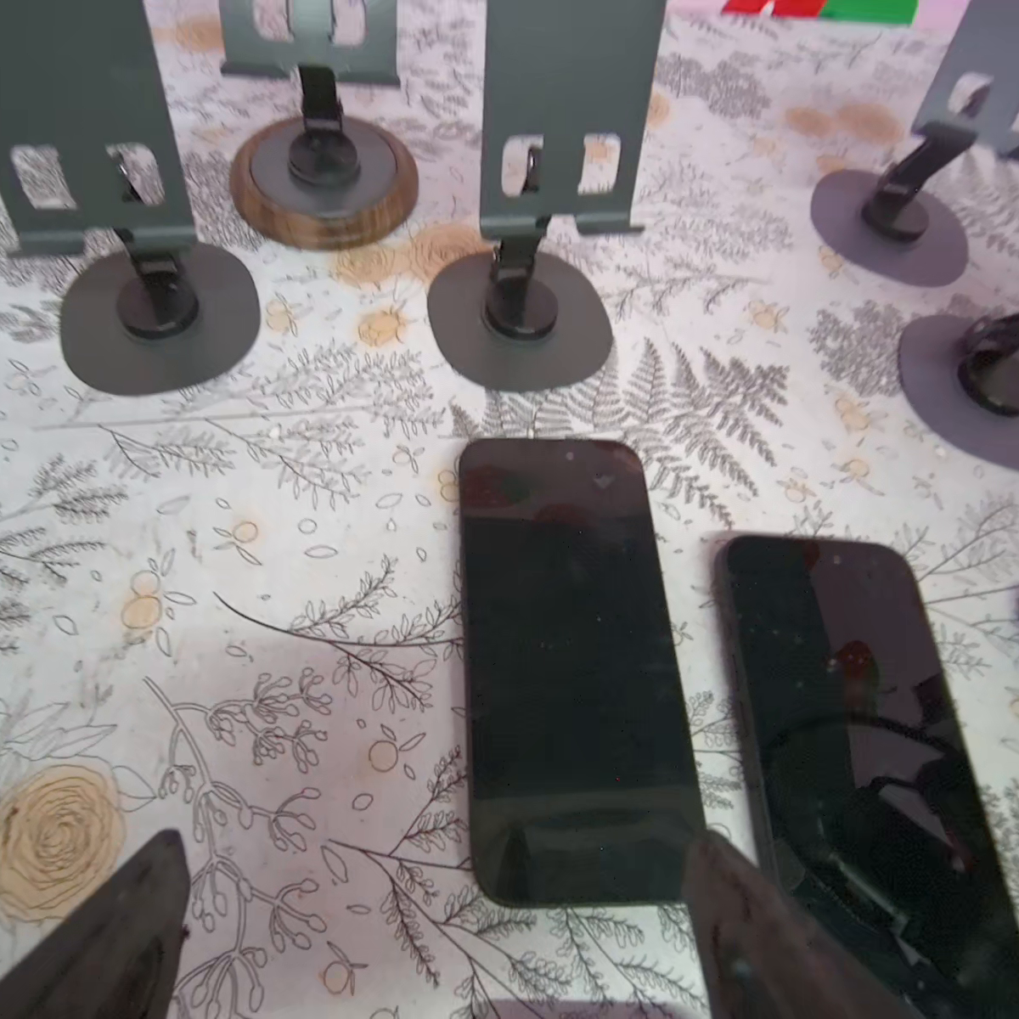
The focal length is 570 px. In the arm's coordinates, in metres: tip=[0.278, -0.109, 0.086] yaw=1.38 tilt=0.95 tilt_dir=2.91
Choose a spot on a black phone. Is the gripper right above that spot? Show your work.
Black phone: at (566, 661)
Going straight down, the gripper lands at: (418, 860)
Offset right in the picture ≈ 0.048 m
Offset up in the picture ≈ 0.054 m
Picture right, in the arm's axes = (cos(yaw), sin(yaw)) = (cos(1.38), sin(1.38)) = (0.190, 0.982)
Picture up, in the arm's axes = (-sin(yaw), cos(yaw)) = (-0.982, 0.190)
Move = offset right × picture right + offset up × picture up = 0.048 × (0.190, 0.982) + 0.054 × (-0.982, 0.190) = (-0.044, 0.057) m
Goal = tip + move = (0.278, -0.109) + (-0.044, 0.057) = (0.234, -0.052) m
Distance to move = √((-0.044)² + 0.057²) = 0.072 m
Lined up (within 0.02 m)? 0.072 ≥ 0.02, so no
